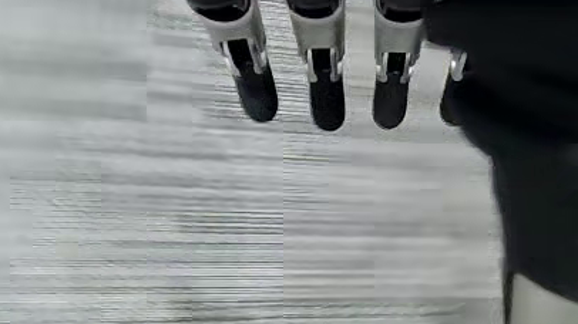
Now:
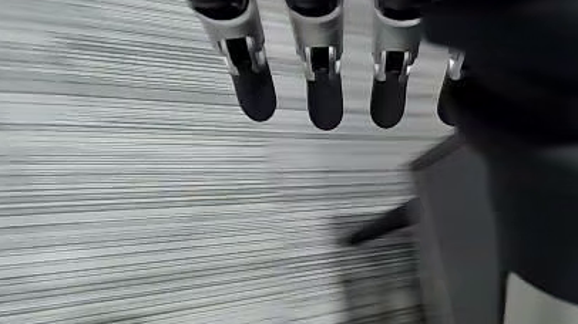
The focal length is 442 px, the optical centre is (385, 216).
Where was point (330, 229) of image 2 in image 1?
hidden
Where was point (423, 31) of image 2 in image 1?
on the gripper
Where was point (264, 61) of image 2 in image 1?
on the gripper
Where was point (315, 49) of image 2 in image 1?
on the gripper
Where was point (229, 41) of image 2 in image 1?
on the gripper
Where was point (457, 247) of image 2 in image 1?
out of view
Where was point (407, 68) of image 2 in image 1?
on the gripper
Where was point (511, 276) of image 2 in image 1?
on the gripper
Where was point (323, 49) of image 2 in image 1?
on the gripper
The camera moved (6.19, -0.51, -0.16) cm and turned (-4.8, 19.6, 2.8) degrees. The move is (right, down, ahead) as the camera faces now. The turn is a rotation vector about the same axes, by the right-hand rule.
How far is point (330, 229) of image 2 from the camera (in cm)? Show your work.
In image 1: hidden, so can't triangulate
Depth ≈ 74.3 cm
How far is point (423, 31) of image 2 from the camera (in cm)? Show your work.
In image 1: it moves with the camera, so can't triangulate
Depth ≈ 6.4 cm
